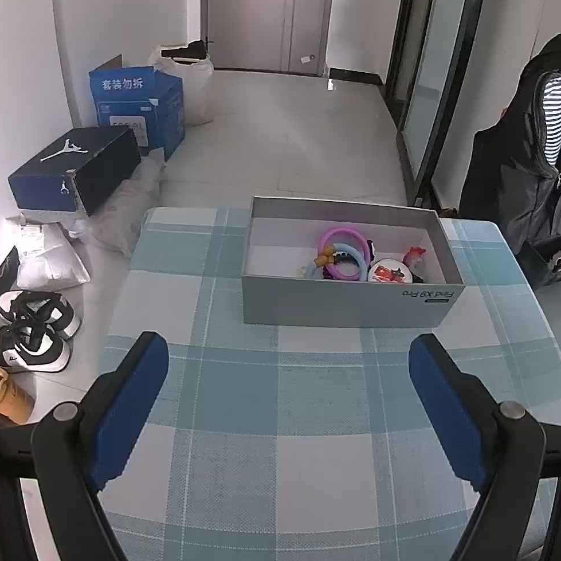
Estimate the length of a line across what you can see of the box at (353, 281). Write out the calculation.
Physical size ≈ 11.6 cm
Endpoints: (351, 328), (358, 203)
Size in pixels = √((358 − 351)² + (328 − 203)²) = 125 px
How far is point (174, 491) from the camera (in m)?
0.188
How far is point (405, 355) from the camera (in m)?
0.282
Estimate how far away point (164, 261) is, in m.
0.335
